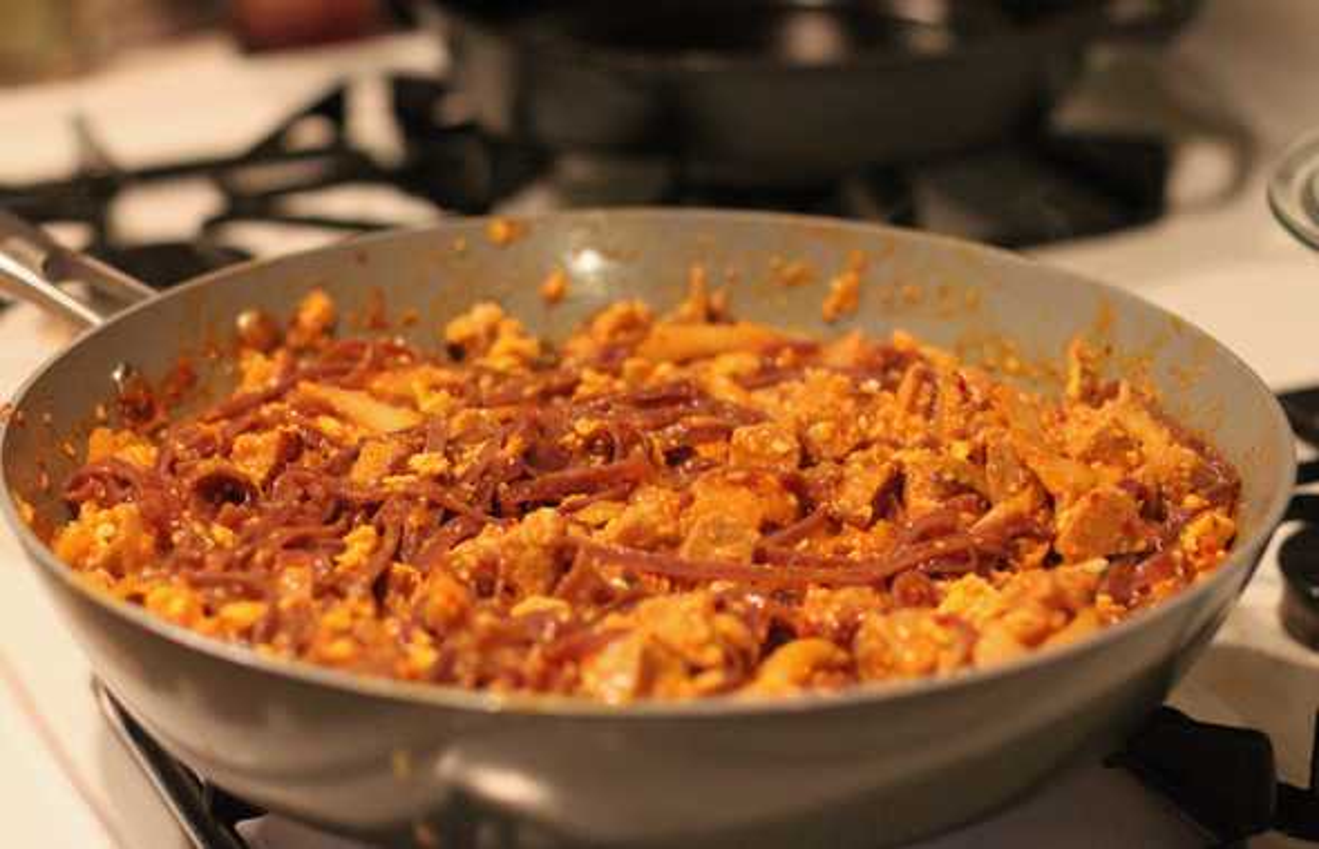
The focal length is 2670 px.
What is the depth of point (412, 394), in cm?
68.6
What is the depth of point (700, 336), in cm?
71.3
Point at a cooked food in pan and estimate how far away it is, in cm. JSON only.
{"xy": [644, 503], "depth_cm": 60.9}
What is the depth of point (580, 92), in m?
0.828
